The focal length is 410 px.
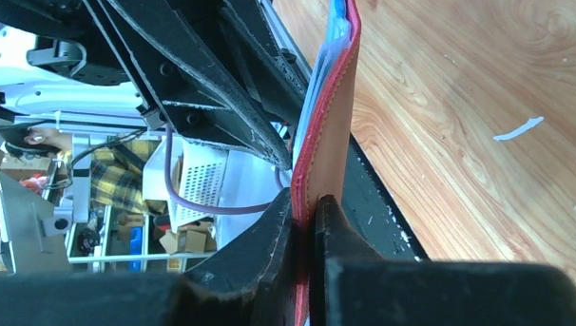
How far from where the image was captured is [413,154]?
0.989 ft

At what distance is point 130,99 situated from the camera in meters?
0.789

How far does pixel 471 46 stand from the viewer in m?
0.248

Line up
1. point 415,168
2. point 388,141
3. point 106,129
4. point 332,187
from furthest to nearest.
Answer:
point 106,129, point 388,141, point 415,168, point 332,187

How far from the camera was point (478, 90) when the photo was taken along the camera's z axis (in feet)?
0.793

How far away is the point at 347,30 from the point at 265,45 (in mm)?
58

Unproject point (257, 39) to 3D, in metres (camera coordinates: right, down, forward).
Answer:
(-0.014, -0.057, 0.187)

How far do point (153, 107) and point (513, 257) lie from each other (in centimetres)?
21.2

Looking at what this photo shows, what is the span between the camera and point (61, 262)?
89.3cm

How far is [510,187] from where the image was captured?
217mm

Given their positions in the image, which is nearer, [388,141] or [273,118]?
[273,118]

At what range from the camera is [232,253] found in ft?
0.294

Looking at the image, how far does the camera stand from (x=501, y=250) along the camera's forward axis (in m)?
0.221

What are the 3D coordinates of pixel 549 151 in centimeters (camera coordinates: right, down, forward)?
(13.3, -0.6, 19.4)

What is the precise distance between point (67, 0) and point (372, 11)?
0.809ft

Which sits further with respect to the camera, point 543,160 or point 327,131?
point 543,160

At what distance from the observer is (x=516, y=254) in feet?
0.692

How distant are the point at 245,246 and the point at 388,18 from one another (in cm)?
30.6

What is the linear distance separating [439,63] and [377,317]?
0.917ft

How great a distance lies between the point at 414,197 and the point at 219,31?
0.613 ft

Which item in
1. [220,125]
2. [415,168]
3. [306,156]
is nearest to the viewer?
[306,156]

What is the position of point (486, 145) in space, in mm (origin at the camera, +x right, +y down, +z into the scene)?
(120, -10, 235)

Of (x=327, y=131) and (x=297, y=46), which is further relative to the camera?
(x=297, y=46)
